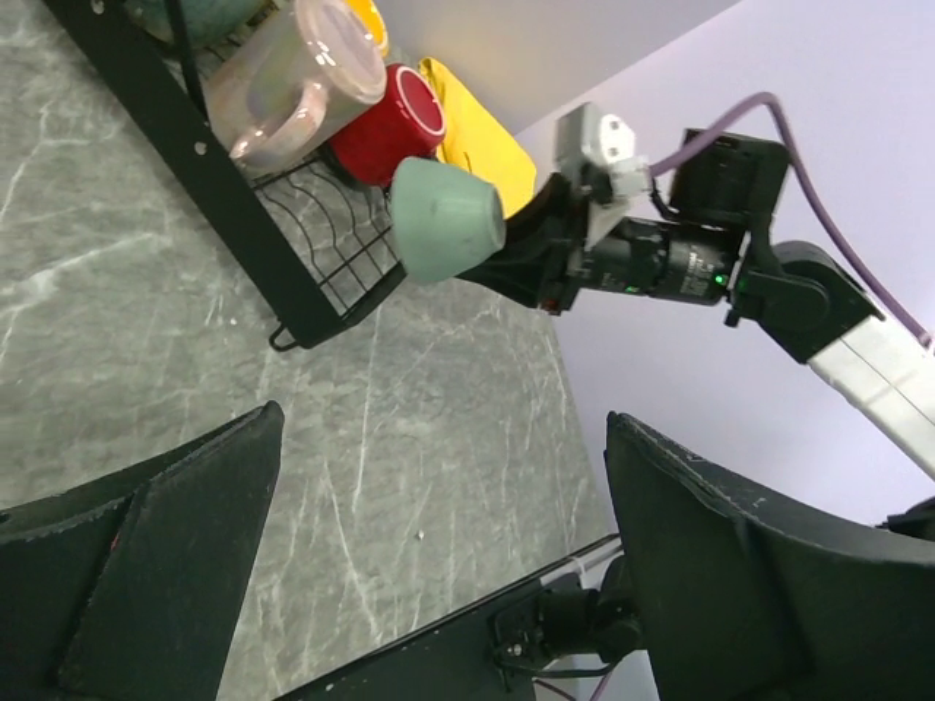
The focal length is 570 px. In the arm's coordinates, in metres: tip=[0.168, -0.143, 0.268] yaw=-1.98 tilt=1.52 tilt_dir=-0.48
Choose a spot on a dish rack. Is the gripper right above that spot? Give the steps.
Dish rack: at (307, 273)
Spot straight below the gripper: (20, 562)
Offset right in the picture ≈ 0.067 m
Offset up in the picture ≈ 0.197 m
Picture right, in the arm's axes = (cos(yaw), sin(yaw)) = (cos(-1.98), sin(-1.98)) = (-0.398, -0.917)
Picture up, in the arm's axes = (-sin(yaw), cos(yaw)) = (0.917, -0.398)
Move = offset right · picture right + offset up · picture up = 0.067 · (-0.398, -0.917) + 0.197 · (0.917, -0.398) = (0.154, -0.140) m
Goal = tip + move = (0.168, -0.143) + (0.154, -0.140) = (0.322, -0.283) m
Length of the move = √(0.154² + (-0.140)²) = 0.208 m
Lined up (within 0.02 m)? 0.208 ≥ 0.02, so no
